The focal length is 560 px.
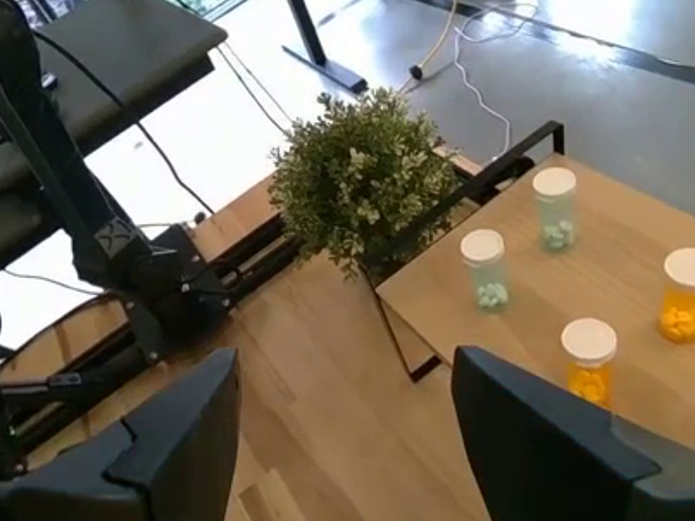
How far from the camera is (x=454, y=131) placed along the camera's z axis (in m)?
2.119

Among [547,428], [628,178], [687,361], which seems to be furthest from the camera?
[628,178]

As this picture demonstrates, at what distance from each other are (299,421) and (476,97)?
191.2 cm

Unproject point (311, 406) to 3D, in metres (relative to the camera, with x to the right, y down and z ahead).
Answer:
(-0.038, 0.149, 0.569)

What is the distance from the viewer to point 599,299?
1.268ft

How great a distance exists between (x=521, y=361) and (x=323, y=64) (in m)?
2.495

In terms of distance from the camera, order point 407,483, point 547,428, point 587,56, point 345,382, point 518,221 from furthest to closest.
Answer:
point 587,56 → point 345,382 → point 407,483 → point 518,221 → point 547,428

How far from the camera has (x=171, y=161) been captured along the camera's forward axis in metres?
2.544

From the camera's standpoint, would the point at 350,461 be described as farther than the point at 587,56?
No

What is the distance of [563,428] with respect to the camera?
73mm

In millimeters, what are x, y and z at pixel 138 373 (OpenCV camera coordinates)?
(-257, 139, 666)

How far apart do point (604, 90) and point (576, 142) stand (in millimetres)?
279

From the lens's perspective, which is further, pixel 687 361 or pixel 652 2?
pixel 652 2

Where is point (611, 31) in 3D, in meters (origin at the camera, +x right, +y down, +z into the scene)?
(1.002, -0.872, 2.232)

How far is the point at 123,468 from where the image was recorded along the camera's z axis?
2.32 inches

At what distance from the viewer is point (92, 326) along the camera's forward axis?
741 millimetres

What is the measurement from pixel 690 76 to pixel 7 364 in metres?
2.145

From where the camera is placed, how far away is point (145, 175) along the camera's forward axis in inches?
99.19

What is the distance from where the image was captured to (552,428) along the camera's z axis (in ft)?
0.245

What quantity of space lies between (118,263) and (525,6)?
2466 mm

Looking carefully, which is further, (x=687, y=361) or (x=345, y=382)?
(x=345, y=382)

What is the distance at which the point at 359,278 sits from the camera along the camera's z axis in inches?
26.15

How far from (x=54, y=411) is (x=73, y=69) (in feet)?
2.118
